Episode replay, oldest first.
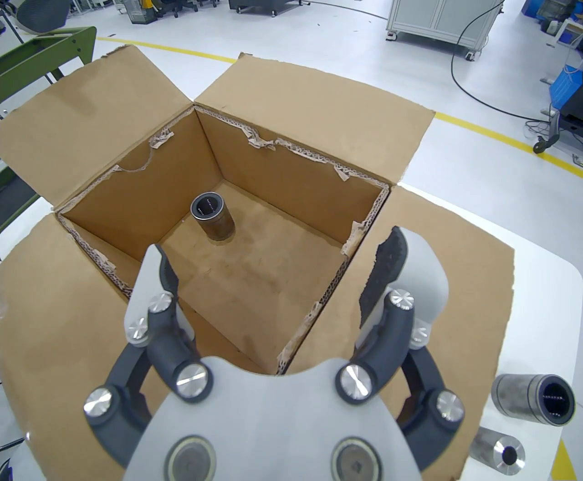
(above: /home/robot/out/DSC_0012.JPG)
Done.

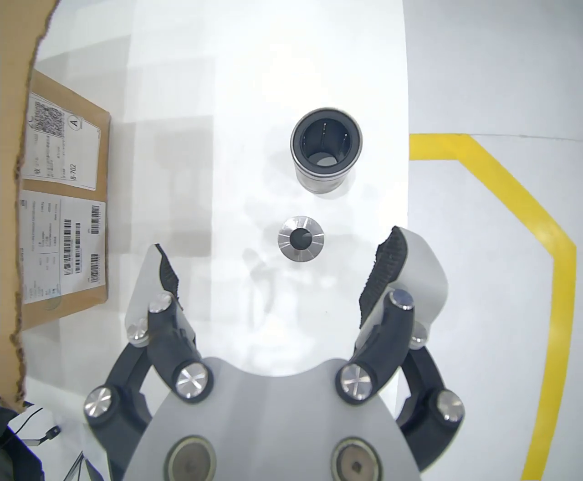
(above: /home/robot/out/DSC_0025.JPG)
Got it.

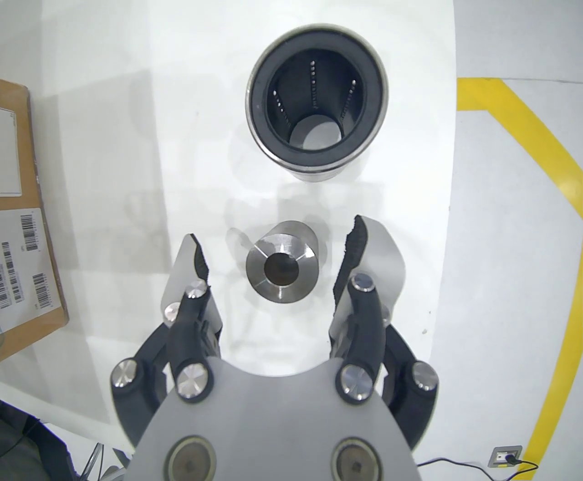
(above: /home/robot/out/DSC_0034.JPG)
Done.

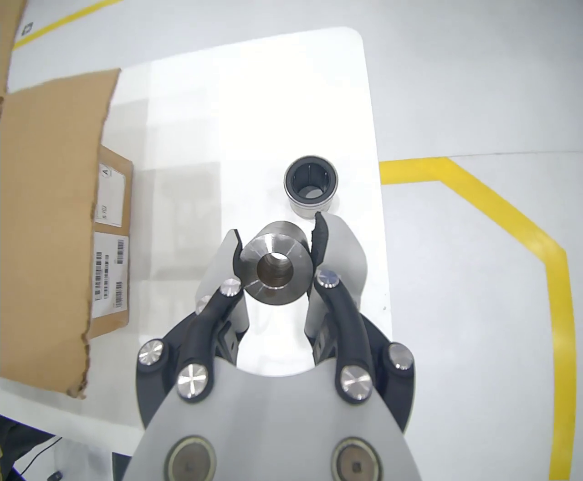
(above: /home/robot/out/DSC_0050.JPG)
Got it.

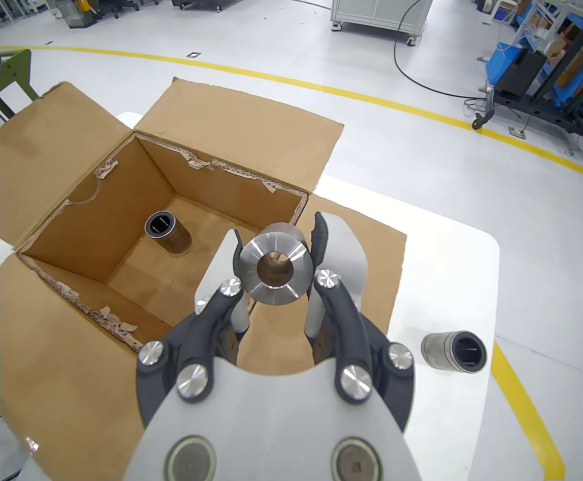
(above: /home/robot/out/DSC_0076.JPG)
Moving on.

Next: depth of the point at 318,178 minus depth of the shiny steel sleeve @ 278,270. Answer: 16.2 cm
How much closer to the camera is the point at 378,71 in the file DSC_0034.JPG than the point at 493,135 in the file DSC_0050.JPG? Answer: 74.4 cm
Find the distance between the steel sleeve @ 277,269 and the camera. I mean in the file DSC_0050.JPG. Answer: 10.0 cm
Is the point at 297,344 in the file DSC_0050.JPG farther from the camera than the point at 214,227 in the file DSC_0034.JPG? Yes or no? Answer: yes
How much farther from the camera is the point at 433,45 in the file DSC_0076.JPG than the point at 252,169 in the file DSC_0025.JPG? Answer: 189.9 cm
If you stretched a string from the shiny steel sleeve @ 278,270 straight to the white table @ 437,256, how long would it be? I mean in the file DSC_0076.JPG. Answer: 40.3 cm
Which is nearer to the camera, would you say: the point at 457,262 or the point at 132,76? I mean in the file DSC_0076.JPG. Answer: the point at 457,262
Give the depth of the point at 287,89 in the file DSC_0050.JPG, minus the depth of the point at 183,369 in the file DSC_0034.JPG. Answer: 23.3 cm
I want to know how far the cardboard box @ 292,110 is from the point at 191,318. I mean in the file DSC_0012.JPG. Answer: 29.7 cm
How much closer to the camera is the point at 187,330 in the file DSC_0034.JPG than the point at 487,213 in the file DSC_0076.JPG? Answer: 103.4 cm
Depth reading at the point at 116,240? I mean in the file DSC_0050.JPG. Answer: 28.0 cm
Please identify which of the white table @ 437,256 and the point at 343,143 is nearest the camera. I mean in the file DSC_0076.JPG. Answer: the white table @ 437,256
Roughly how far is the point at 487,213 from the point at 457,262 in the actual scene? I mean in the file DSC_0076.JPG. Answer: 111.0 cm
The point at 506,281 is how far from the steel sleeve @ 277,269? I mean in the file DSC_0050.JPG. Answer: 106.8 cm
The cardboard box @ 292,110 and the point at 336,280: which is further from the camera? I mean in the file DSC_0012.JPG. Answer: the cardboard box @ 292,110
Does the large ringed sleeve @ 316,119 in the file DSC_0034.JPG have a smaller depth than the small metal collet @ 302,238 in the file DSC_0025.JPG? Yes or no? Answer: yes
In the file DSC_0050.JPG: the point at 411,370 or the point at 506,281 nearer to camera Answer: the point at 411,370
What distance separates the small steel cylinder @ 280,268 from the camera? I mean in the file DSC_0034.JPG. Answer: 10.9 cm
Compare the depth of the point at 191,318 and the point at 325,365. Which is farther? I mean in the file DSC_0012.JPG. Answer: the point at 191,318
